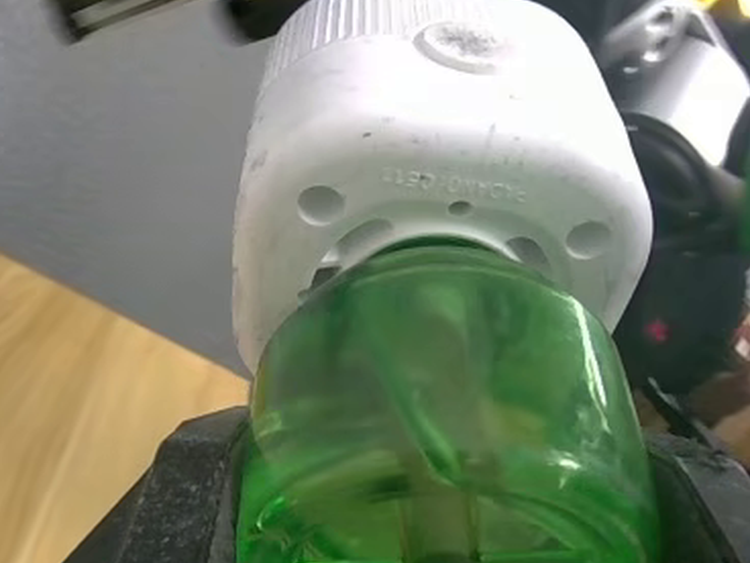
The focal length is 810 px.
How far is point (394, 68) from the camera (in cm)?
9.6
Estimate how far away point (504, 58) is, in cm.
9.9
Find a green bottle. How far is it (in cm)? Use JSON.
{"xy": [447, 484], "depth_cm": 7.0}
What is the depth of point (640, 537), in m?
0.07
